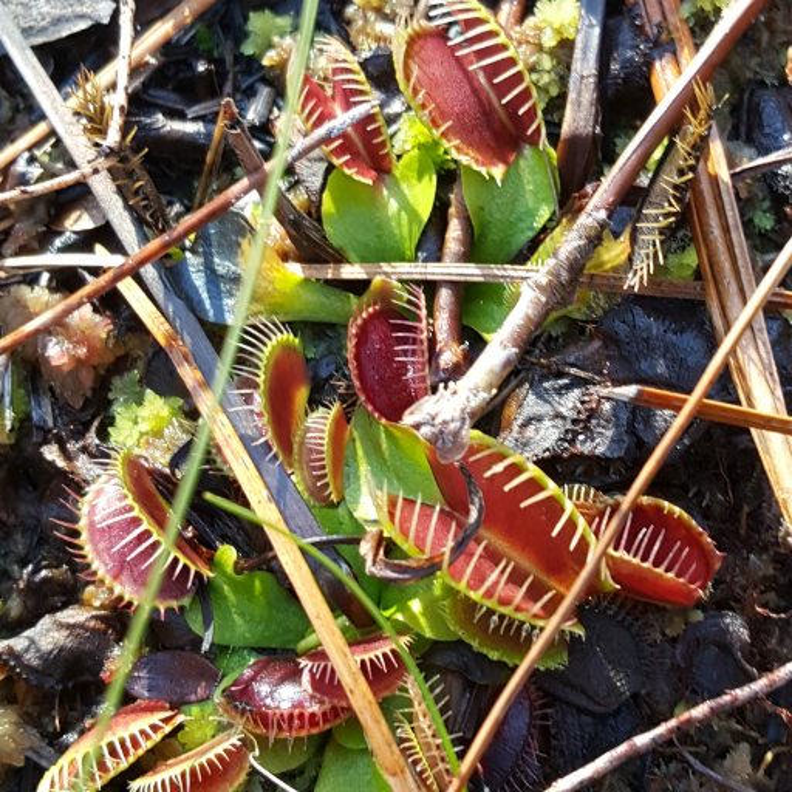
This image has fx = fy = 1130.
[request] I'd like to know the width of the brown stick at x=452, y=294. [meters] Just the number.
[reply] 0.005
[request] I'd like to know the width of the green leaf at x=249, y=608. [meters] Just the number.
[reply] 0.013
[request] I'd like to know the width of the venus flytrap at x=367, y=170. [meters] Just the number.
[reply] 0.017
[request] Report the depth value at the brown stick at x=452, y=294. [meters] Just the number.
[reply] 0.183
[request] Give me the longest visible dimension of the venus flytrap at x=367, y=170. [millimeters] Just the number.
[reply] 39
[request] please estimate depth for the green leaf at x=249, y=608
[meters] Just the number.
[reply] 0.181
